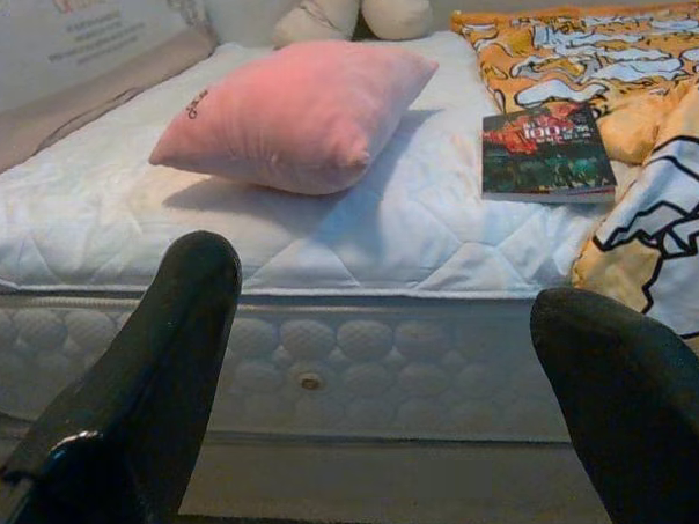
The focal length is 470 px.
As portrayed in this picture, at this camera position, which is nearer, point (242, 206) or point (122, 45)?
point (242, 206)

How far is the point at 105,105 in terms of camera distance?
1.00 metres

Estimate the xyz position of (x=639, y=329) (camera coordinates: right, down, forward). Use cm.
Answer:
(4.5, 1.0, 7.4)

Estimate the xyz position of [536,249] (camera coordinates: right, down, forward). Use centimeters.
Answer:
(19.7, -1.3, 50.0)

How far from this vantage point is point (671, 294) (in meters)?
0.47

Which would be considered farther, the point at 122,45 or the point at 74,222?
the point at 122,45

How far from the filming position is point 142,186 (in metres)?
0.63

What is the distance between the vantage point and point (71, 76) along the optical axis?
3.126 feet

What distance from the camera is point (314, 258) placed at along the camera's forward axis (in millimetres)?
532

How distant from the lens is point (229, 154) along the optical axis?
512 millimetres

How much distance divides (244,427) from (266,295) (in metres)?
0.23

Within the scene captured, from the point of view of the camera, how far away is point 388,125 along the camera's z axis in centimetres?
57.3

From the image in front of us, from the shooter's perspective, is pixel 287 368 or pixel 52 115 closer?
pixel 287 368

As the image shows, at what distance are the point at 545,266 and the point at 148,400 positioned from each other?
488 millimetres

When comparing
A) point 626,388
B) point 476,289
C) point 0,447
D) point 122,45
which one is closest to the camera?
point 626,388

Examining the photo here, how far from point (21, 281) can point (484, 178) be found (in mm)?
569

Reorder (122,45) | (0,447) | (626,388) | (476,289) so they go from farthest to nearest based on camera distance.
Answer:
(122,45) > (0,447) > (476,289) > (626,388)

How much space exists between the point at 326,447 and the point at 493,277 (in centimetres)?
35.1

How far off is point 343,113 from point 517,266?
24.1 cm

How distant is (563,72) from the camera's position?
0.87 meters

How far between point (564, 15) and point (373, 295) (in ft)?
4.32

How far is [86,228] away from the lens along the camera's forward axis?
1.899ft

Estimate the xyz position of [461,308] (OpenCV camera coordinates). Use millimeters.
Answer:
(121, 50, 516)
